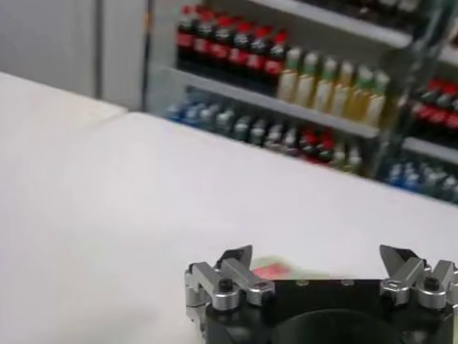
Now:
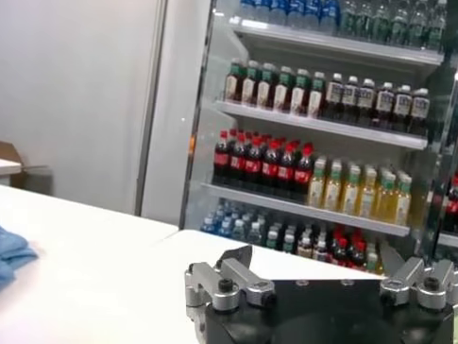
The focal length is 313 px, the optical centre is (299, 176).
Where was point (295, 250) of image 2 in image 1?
[262, 144]
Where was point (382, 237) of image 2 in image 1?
[352, 138]
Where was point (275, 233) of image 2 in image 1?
[243, 126]
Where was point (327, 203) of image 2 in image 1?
[298, 99]
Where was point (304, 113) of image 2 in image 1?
out of view
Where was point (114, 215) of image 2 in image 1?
[50, 91]
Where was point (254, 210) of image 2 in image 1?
[222, 100]
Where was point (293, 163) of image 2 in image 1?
[264, 51]
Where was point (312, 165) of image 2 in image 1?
[284, 56]
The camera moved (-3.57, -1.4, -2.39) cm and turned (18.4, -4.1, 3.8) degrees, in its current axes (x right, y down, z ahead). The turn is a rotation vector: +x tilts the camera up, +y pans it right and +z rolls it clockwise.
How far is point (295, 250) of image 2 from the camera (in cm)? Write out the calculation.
In image 1: (262, 144)
Lens distortion: small
Without the rotation = (262, 144) rotated by (-18.4, 4.1, -3.8) degrees = (286, 247)
Disparity in x = 286 - 295 = -9 px, too small to triangulate
Estimated depth ≈ 135.7 cm
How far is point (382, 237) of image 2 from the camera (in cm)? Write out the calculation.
In image 1: (352, 138)
Lens distortion: small
Without the rotation = (352, 138) rotated by (-18.4, 4.1, -3.8) degrees = (377, 235)
Disparity in x = 377 - 382 = -5 px, too small to triangulate
Estimated depth ≈ 148.9 cm
